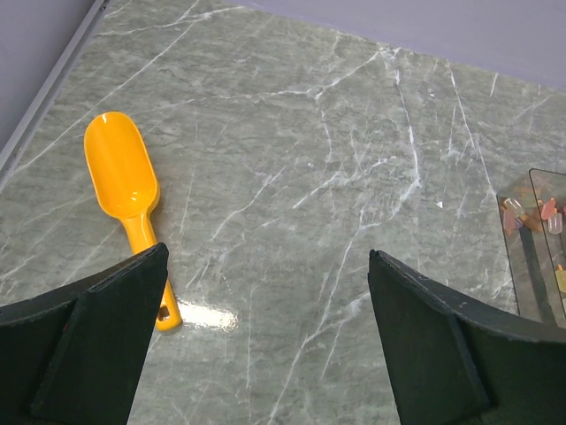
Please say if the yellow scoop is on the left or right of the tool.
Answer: Easy: left.
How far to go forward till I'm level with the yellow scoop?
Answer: Roughly 161 millimeters ahead of the tips.
